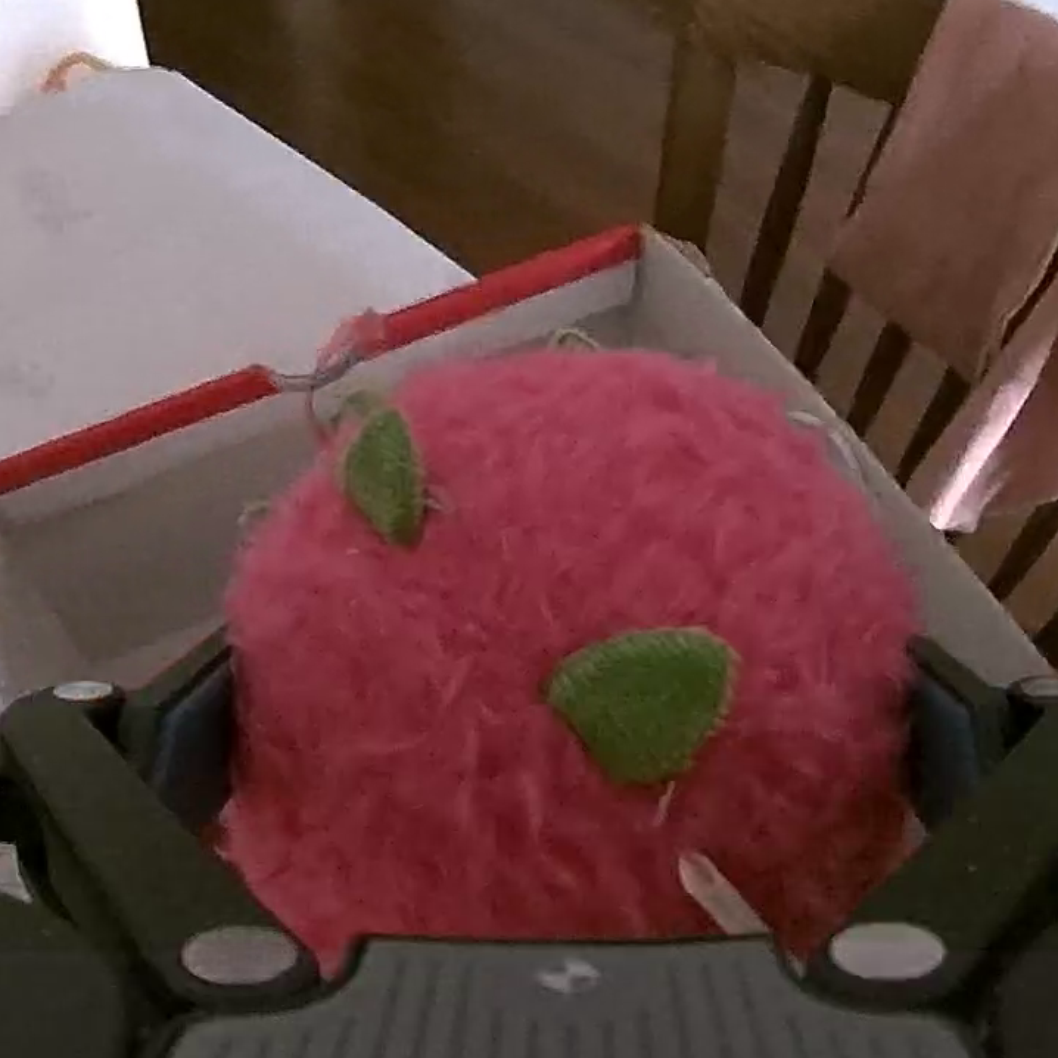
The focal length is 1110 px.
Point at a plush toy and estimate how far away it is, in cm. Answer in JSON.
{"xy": [563, 682], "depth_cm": 10.7}
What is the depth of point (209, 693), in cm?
11.3
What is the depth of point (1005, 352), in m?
0.568
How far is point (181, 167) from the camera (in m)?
0.506
